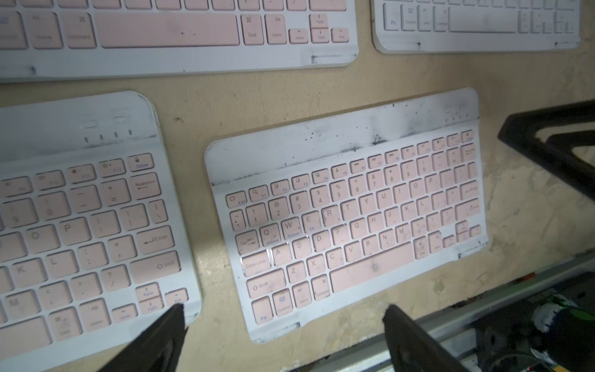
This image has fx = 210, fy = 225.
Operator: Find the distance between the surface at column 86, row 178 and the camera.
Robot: The surface at column 86, row 178 sits about 5.0 inches away.
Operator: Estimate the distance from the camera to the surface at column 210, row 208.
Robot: I'd say 5.8 inches.
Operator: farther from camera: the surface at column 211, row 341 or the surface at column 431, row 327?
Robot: The surface at column 431, row 327 is the more distant one.
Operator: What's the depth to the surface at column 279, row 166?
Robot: Depth: 6.0 inches.
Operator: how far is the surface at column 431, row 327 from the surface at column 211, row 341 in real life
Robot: Roughly 8.4 inches.
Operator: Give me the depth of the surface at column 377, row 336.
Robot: Estimated at 7.7 inches.
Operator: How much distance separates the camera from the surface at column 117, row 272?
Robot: I'd estimate 5.4 inches.
